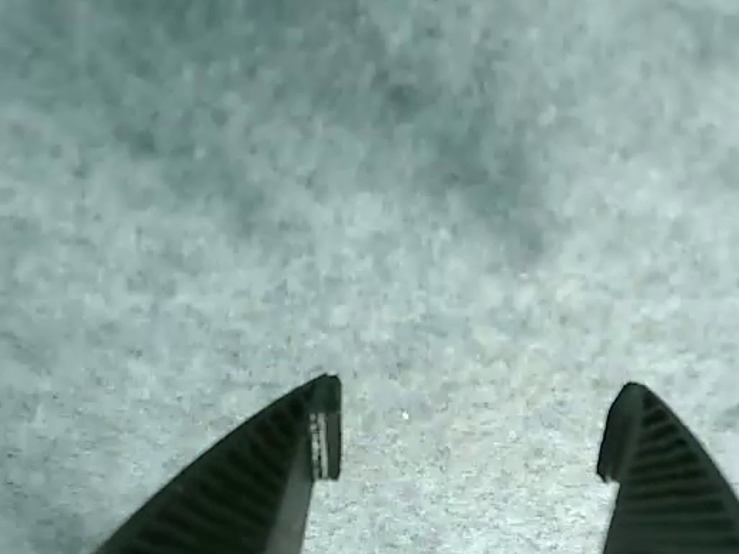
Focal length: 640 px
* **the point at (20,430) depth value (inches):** 7.6
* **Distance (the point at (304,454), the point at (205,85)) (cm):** 7.0
